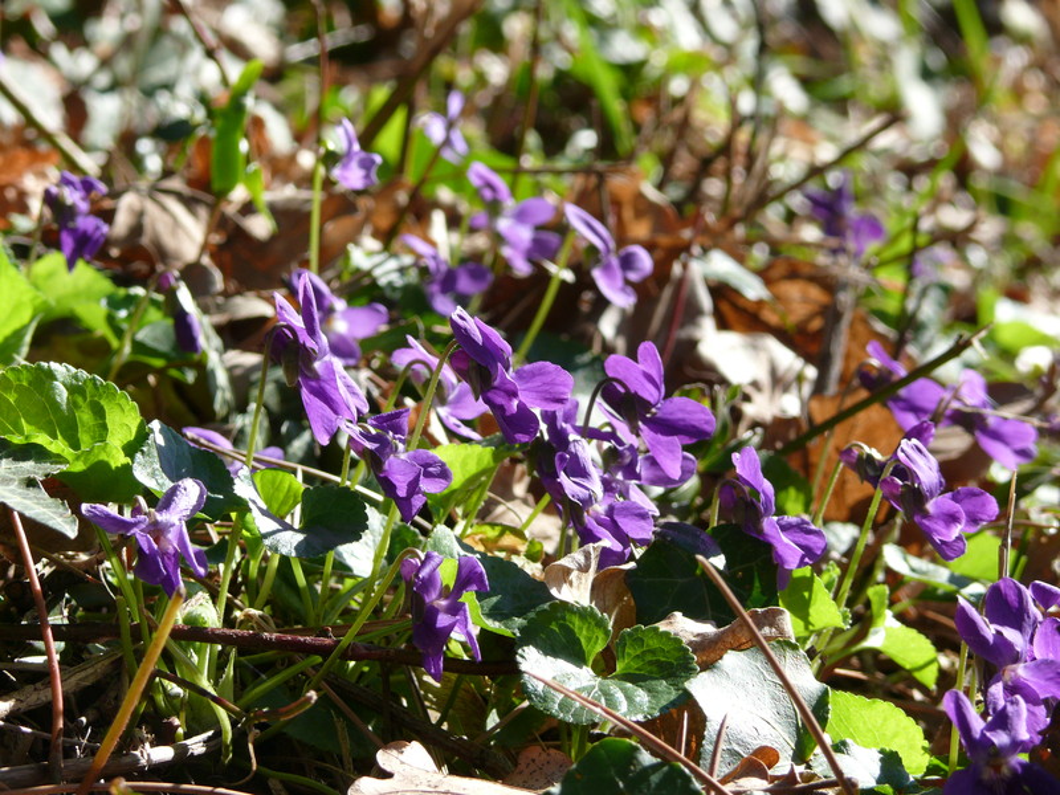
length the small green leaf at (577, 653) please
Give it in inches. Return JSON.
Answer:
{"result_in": 1.0}
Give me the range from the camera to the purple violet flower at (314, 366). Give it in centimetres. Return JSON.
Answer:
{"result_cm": 25.8}
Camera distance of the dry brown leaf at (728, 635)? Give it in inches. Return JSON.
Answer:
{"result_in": 11.0}
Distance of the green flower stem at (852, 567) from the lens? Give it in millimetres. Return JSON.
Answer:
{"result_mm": 300}
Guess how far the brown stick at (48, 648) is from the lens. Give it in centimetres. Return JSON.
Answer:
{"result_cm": 25.0}
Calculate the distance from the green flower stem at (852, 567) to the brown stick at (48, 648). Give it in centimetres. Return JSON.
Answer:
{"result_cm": 13.2}
